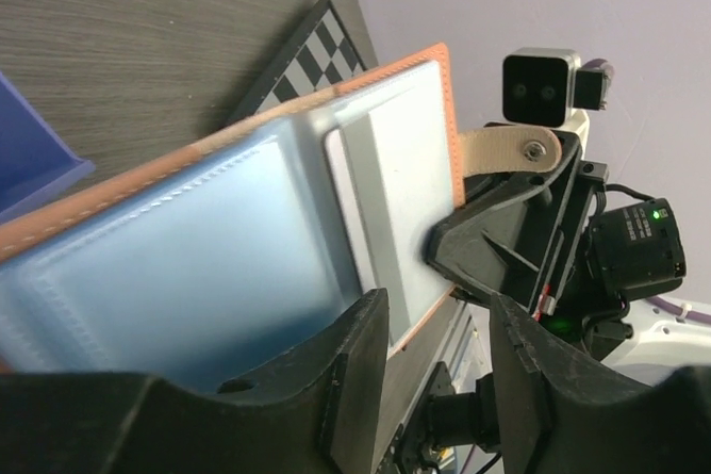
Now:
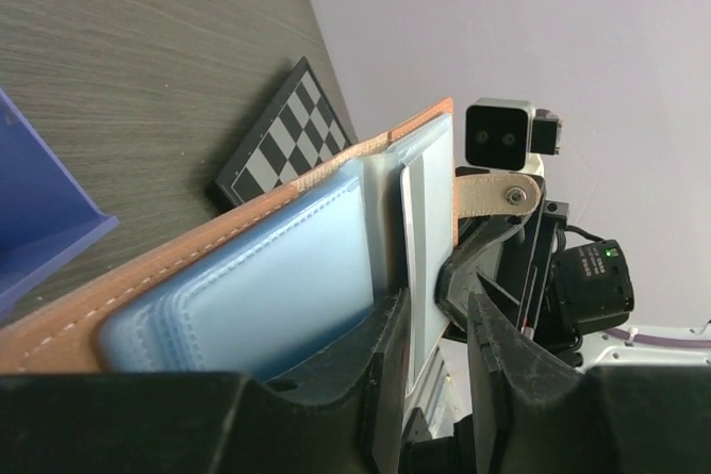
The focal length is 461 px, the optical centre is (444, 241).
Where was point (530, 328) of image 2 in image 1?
[551, 297]
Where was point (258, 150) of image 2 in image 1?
[272, 94]
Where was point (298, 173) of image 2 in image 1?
hidden
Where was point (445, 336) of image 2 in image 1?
[450, 299]
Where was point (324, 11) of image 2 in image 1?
out of view
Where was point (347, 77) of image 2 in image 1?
[375, 17]
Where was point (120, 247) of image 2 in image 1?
hidden
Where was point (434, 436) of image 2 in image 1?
[457, 390]
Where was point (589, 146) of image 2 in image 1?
[634, 93]
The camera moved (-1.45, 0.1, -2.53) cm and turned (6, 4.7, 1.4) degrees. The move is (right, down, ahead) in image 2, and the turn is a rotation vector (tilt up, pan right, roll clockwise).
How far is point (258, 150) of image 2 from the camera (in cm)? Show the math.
Same point in image 1: (272, 94)
Lens distortion: small
Without the rotation = (272, 94) rotated by (-6, -4.7, -1.4) degrees = (230, 146)
Disparity in x = 230 - 258 = -28 px
Pixels from centre = 230 - 444 = -214 px
Depth = (focal length * move right - pixels from centre * move ahead) / disparity = (461 * (-1.45) - (-214) * (-2.53)) / (-28) = (-668.45 - 541.42) / (-28) = -1209.87 / (-28) = 43.2 cm
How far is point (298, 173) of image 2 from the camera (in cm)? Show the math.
Same point in image 1: hidden, so can't triangulate
Depth by eye ~ 49.4 cm
